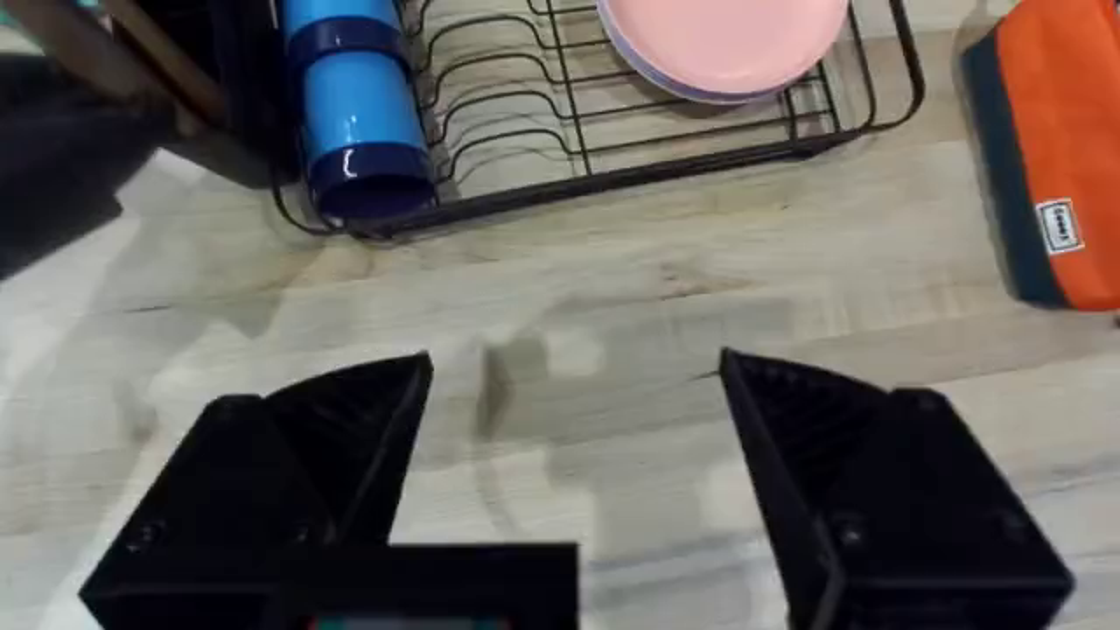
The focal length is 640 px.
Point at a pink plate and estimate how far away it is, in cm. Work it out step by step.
Location: (727, 37)
Edges: (620, 52), (825, 52)
Apparent span = 825 − 620 = 205 px
Physical span ≈ 13.7 cm
Depth = focal length × physical span ÷ apparent span = 640 × 13.7 ÷ 205 = 42.8 cm
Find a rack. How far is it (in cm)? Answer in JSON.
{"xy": [578, 140], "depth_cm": 47.3}
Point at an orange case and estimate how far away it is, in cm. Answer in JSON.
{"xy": [1050, 160], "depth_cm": 44.4}
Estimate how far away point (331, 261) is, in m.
0.451
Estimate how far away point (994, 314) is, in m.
0.483
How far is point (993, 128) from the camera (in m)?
0.480
